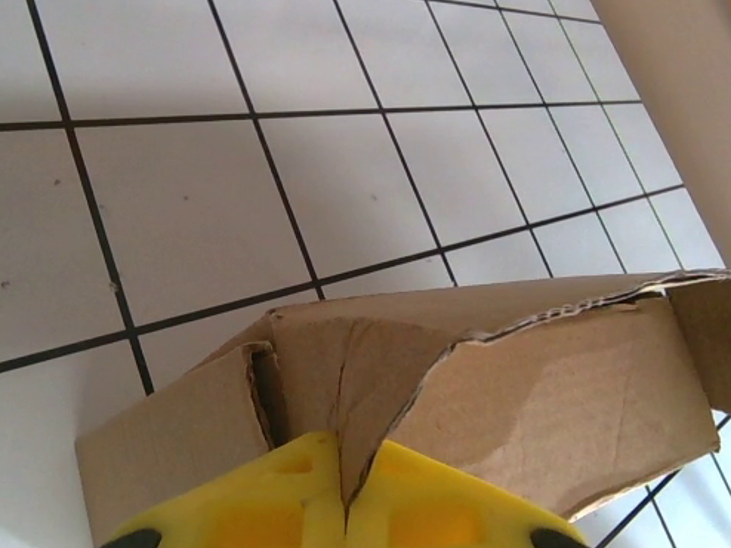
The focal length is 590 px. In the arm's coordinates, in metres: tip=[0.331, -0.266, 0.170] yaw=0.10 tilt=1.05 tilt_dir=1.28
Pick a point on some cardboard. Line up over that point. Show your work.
Cardboard: pixel (571, 390)
Spot straight below the gripper: (115, 505)
Offset right in the image ≈ 0.083 m
Offset up in the image ≈ 0.026 m
Image right, in the arm's axes = (cos(yaw), sin(yaw)) = (cos(0.10), sin(0.10)) = (0.995, 0.100)
Image up, in the arm's axes = (-sin(yaw), cos(yaw)) = (-0.100, 0.995)
Move = offset right · image right + offset up · image up = 0.083 · (0.995, 0.100) + 0.026 · (-0.100, 0.995) = (0.080, 0.034) m
Target = tip + move = (0.331, -0.266) + (0.080, 0.034) = (0.411, -0.232) m
Length of the move = √(0.080² + 0.034²) = 0.087 m
Lined up before moving (within 0.02 m)? 0.087 ≥ 0.02, so no
